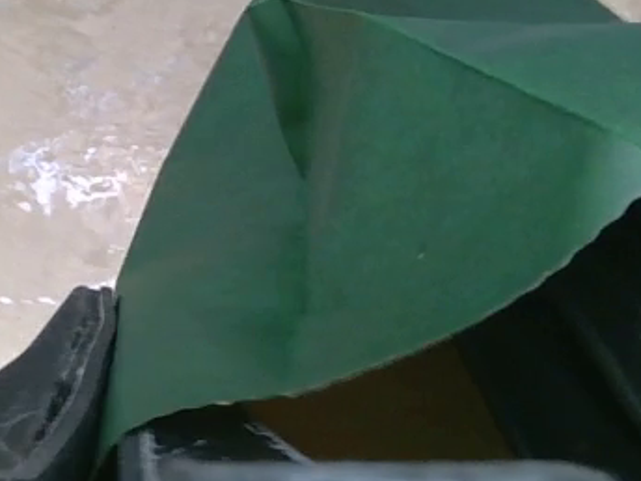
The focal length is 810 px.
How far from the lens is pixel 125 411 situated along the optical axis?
3.51 inches

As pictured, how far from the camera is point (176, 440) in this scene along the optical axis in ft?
0.260

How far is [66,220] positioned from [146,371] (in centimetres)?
34.2

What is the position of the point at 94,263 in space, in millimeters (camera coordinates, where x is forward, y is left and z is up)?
(412, 119, -13)

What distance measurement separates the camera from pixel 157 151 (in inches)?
17.03

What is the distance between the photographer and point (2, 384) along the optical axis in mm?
91

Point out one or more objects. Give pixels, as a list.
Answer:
- paper bag (401, 142)

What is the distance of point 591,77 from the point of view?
11.3cm

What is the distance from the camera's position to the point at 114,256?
41.2cm

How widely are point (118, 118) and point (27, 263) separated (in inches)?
3.78

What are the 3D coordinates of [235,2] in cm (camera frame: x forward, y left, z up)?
(46.6, 5.0, 14.0)

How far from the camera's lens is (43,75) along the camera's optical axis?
1.459 ft

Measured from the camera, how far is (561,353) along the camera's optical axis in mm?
126

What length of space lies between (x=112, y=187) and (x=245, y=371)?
0.345m
